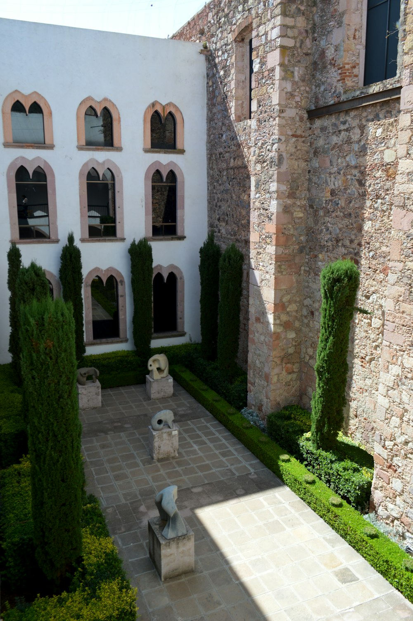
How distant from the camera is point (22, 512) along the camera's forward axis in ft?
28.7

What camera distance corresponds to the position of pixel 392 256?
8406 millimetres

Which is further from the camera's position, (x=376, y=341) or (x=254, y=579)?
(x=376, y=341)

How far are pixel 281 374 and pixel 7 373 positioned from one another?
786 cm

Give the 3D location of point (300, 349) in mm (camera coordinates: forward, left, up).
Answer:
(12305, -2295, -949)

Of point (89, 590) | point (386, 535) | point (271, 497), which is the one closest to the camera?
point (89, 590)

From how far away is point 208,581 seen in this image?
26.6 feet

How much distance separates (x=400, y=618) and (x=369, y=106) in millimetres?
8557

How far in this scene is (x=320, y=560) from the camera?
8.52 m

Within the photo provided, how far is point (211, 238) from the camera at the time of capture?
53.3ft

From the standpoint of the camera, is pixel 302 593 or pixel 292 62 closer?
pixel 302 593

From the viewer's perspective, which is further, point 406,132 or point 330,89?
point 330,89

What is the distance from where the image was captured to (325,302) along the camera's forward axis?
9.66 meters

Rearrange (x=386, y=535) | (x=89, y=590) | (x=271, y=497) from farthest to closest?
1. (x=271, y=497)
2. (x=386, y=535)
3. (x=89, y=590)

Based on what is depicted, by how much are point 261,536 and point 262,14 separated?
434 inches

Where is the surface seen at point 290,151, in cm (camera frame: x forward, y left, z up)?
(1127, -186, 355)

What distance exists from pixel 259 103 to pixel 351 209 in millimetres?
3592

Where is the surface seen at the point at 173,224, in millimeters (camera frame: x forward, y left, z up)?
(17000, 1117, 2893)

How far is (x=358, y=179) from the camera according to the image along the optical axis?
32.7 feet

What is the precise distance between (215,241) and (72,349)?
1038cm

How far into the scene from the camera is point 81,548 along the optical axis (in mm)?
7719

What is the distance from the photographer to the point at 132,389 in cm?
1585

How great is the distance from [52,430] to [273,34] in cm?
939
